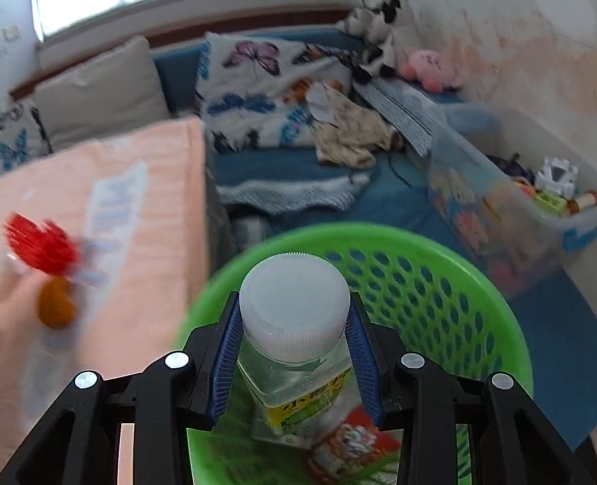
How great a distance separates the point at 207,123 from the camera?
41.27 inches

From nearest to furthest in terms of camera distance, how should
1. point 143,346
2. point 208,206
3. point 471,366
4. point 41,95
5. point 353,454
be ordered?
point 143,346
point 471,366
point 353,454
point 208,206
point 41,95

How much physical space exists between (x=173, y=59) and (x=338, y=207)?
0.90 metres

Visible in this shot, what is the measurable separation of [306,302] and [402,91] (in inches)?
39.87

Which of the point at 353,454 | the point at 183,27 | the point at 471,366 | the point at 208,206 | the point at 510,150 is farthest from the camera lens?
the point at 183,27

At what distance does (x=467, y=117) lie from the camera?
666 millimetres

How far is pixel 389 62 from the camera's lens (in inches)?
36.85

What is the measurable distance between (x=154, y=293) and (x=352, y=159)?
760 millimetres

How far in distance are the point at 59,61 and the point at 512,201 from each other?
237.7 centimetres

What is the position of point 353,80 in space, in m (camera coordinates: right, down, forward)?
(0.218, -0.630, 1.087)

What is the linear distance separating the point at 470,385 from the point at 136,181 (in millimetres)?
430

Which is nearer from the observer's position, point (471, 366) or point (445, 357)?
point (471, 366)

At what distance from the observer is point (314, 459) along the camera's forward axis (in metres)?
0.29

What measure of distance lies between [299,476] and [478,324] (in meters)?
0.25

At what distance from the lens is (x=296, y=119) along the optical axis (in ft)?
3.28

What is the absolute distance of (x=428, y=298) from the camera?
0.29 meters

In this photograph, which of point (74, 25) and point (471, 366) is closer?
point (471, 366)

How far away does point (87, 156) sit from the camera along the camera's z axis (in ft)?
1.49

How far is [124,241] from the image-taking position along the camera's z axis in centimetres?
30.2

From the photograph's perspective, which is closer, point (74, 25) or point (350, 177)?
point (350, 177)

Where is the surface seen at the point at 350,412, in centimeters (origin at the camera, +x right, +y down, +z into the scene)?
(5.8, 19.3, 31.1)

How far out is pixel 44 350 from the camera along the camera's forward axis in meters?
0.20

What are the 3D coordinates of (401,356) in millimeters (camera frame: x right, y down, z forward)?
(29, 33, 83)
